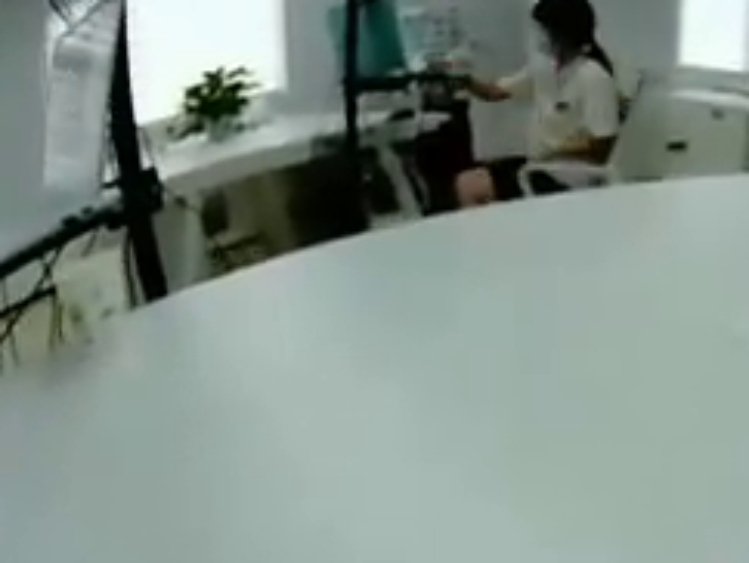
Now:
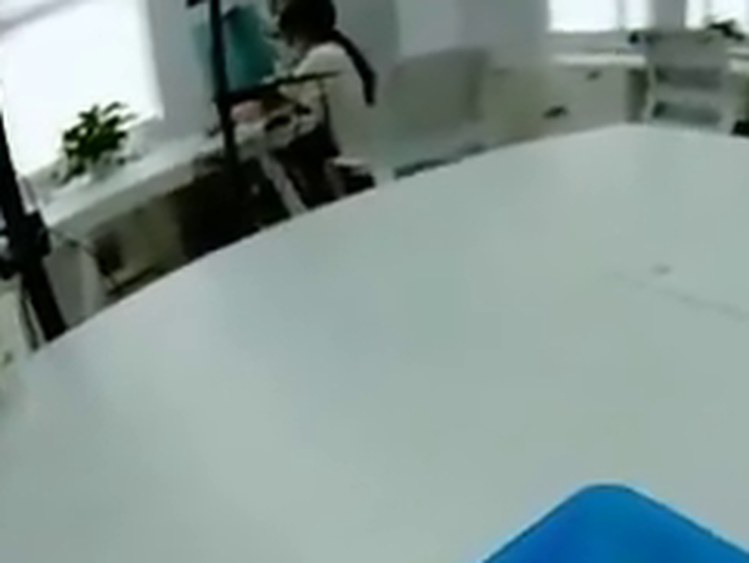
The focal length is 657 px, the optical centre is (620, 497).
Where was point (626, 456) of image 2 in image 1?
[718, 534]
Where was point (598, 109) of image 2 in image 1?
[719, 150]
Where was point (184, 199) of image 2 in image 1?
[298, 175]
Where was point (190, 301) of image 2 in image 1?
[298, 288]
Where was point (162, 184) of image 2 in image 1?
[279, 157]
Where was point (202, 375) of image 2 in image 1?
[305, 373]
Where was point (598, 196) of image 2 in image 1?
[720, 251]
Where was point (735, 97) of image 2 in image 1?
out of view
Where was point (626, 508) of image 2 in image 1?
out of view
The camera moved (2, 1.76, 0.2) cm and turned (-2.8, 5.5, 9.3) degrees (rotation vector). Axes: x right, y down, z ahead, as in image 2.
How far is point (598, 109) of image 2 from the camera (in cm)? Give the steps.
In image 1: (719, 150)
Lens distortion: too large to triangulate
Estimated depth ~ 281.2 cm
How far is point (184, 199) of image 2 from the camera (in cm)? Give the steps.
In image 1: (298, 175)
Lens distortion: too large to triangulate
Estimated depth ~ 198.7 cm
